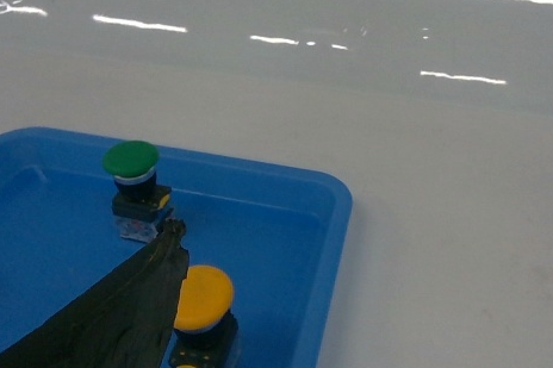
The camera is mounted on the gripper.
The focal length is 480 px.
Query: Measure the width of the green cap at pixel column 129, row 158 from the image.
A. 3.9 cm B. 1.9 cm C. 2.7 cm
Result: A
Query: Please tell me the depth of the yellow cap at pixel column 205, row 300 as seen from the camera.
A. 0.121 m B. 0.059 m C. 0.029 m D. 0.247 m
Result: D
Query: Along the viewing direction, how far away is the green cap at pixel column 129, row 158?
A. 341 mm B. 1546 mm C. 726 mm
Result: A
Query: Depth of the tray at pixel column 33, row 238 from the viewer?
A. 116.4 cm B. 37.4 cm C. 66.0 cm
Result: B
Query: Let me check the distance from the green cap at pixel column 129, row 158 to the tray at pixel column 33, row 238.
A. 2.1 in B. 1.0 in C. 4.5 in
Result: C
